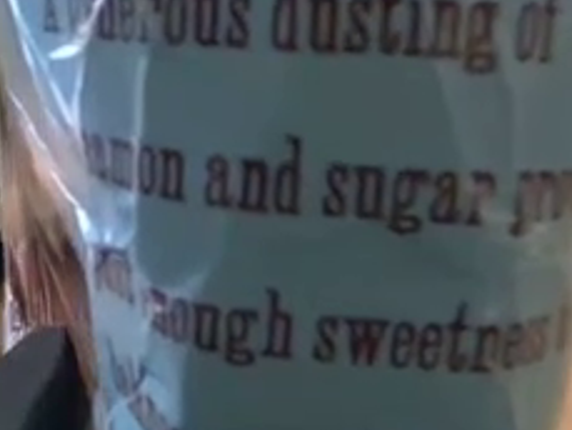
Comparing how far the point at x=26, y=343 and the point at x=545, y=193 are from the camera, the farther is the point at x=26, y=343.
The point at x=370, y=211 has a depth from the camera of 0.047 m.
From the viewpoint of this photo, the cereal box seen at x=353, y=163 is 0.046 m away.
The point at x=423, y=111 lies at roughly 0.045 m from the camera.
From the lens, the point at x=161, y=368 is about 0.051 m away.
